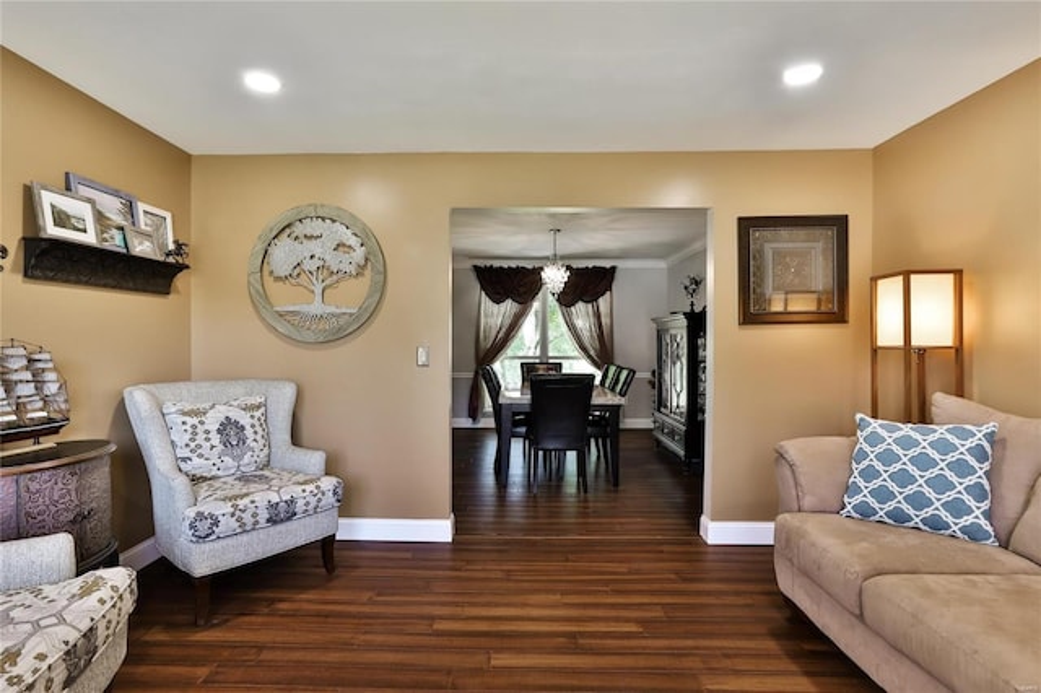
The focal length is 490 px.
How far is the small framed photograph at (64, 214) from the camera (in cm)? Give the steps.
Endpoints: (34, 213), (95, 213)
Physical span ≈ 26.1 cm
Span in the image = 95 - 34 = 61 px
Distance = focal length · physical span / span in the image = 490 · 26.1 / 61 = 209.7 cm
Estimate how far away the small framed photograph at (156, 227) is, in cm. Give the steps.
Endpoints: (155, 206), (160, 253)
Physical span ≈ 26.3 cm
Span in the image = √((160 - 155)² + (253 - 206)²) = 47 px
Distance = focal length · physical span / span in the image = 490 · 26.3 / 47 = 274.2 cm
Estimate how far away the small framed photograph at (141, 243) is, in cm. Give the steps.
Endpoints: (124, 228), (162, 258)
Physical span ≈ 25.2 cm
Span in the image = √((162 - 124)² + (258 - 228)²) = 48 px
Distance = focal length · physical span / span in the image = 490 · 25.2 / 48 = 257.2 cm
